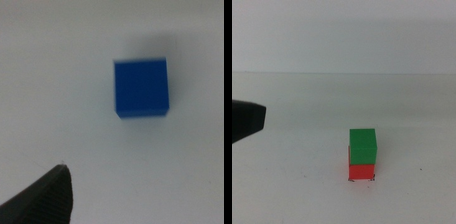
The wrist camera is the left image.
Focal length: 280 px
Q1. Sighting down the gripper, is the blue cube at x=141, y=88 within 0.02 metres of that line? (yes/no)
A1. Yes

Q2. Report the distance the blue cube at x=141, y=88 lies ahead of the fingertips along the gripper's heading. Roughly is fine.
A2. 14 centimetres

